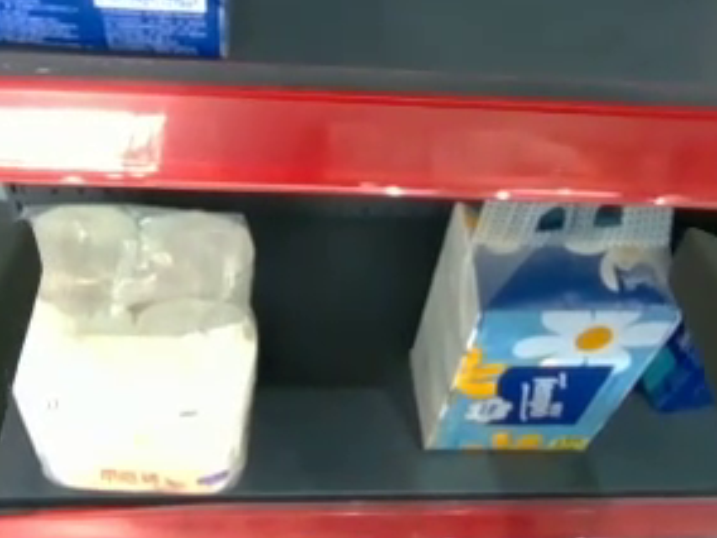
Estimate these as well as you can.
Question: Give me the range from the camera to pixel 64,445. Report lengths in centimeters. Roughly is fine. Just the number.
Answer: 61

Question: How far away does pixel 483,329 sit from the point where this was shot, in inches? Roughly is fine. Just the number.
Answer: 22

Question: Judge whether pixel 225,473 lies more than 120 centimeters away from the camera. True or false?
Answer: false

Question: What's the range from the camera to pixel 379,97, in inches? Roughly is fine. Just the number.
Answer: 13

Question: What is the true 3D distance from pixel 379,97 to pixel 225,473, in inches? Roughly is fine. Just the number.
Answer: 16

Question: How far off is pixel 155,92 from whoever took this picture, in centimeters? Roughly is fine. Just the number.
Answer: 31

